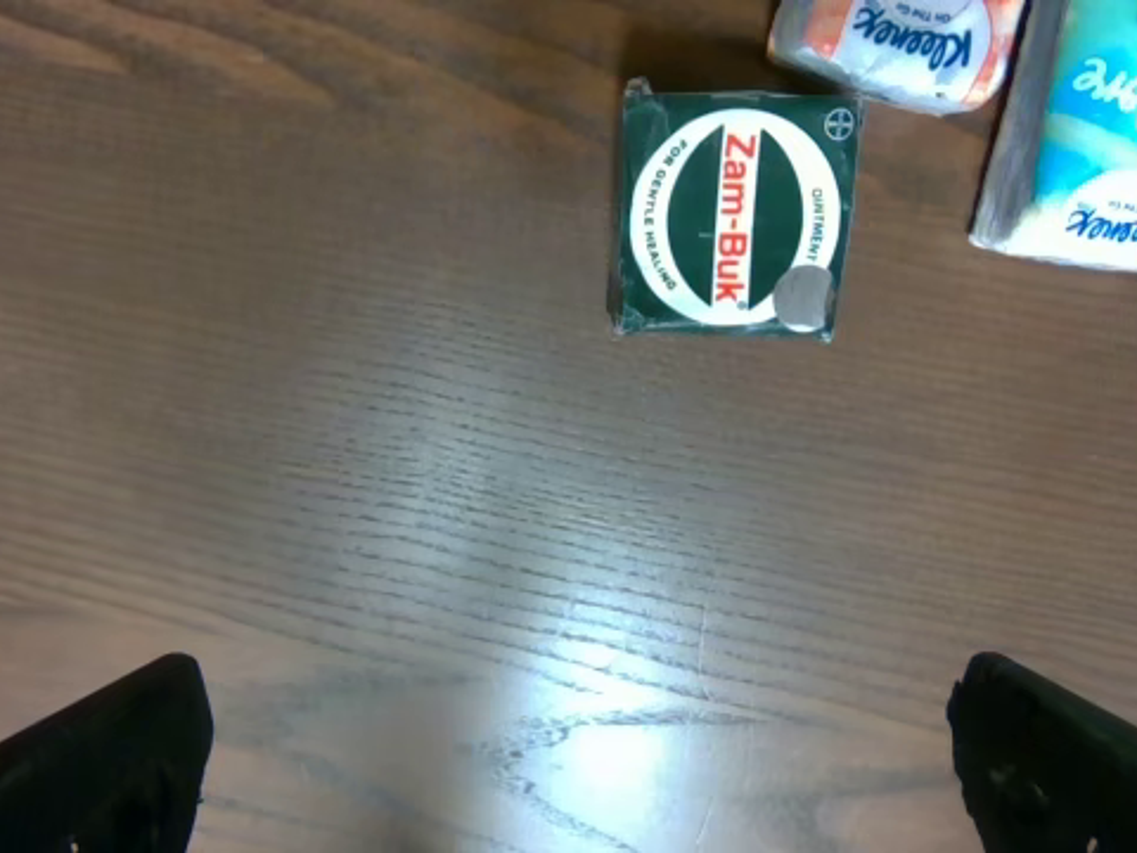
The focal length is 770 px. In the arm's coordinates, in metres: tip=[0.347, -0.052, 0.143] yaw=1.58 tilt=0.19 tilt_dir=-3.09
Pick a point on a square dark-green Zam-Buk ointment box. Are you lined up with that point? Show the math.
Square dark-green Zam-Buk ointment box: pixel (737, 188)
Going straight down, the gripper lands at: (573, 410)
Offset right in the image ≈ 0.043 m
Offset up in the image ≈ 0.067 m
Image right, in the arm's axes = (cos(yaw), sin(yaw)) = (cos(1.58), sin(1.58)) = (-0.009, 1.000)
Image up, in the arm's axes = (-sin(yaw), cos(yaw)) = (-1.000, -0.009)
Move = offset right × image right + offset up × image up = 0.043 × (-0.009, 1.000) + 0.067 × (-1.000, -0.009) = (-0.067, 0.042) m
Goal = tip + move = (0.347, -0.052) + (-0.067, 0.042) = (0.280, -0.010) m
Distance to move = √((-0.067)² + 0.042²) = 0.079 m
Lined up (within 0.02 m)? 0.079 ≥ 0.02, so no
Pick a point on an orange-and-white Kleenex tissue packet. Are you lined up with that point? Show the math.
Orange-and-white Kleenex tissue packet: pixel (915, 50)
Going straight down, the gripper lands at: (573, 410)
Offset right in the image ≈ 0.083 m
Offset up in the image ≈ 0.099 m
Image right, in the arm's axes = (cos(yaw), sin(yaw)) = (cos(1.58), sin(1.58)) = (-0.009, 1.000)
Image up, in the arm's axes = (-sin(yaw), cos(yaw)) = (-1.000, -0.009)
Move = offset right × image right + offset up × image up = 0.083 × (-0.009, 1.000) + 0.099 × (-1.000, -0.009) = (-0.100, 0.082) m
Goal = tip + move = (0.347, -0.052) + (-0.100, 0.082) = (0.247, 0.030) m
Distance to move = √((-0.100)² + 0.082²) = 0.129 m
Lined up (within 0.02 m)? 0.129 ≥ 0.02, so no
